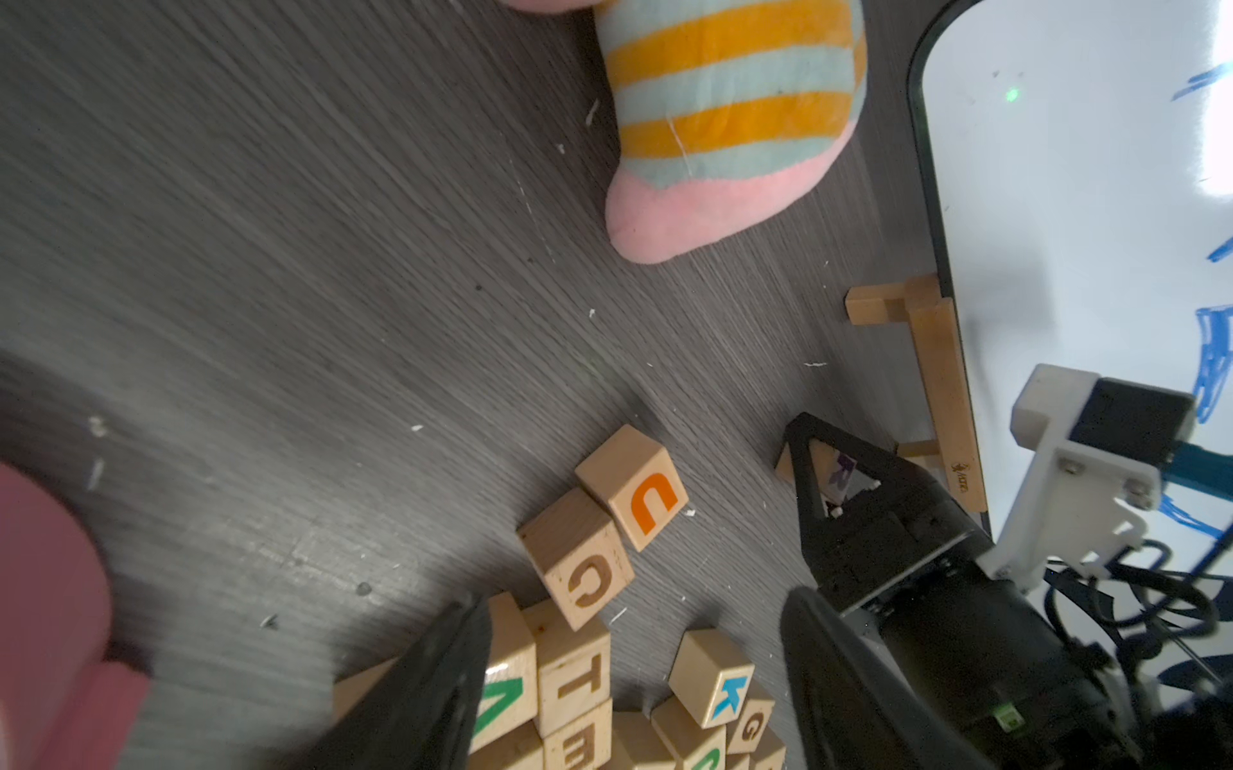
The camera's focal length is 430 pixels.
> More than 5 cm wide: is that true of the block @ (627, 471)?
no
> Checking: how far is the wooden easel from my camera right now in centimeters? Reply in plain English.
The wooden easel has a depth from the camera of 22.8 cm.
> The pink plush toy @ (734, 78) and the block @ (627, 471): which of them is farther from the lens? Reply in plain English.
Of the pink plush toy @ (734, 78) and the block @ (627, 471), the one with the larger depth is the block.
